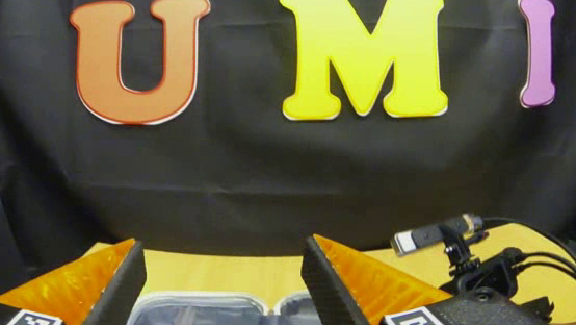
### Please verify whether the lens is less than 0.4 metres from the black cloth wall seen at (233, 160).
Nope.

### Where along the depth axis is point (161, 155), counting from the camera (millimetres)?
Looks like 588 millimetres.

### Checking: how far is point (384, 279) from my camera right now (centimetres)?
It's roughly 11.2 centimetres from the lens.

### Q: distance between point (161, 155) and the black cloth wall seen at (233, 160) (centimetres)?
About 13.8 centimetres, straight-line.

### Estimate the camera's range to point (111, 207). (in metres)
0.619 metres, roughly.

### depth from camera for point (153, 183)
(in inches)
I'd say 23.7 inches.

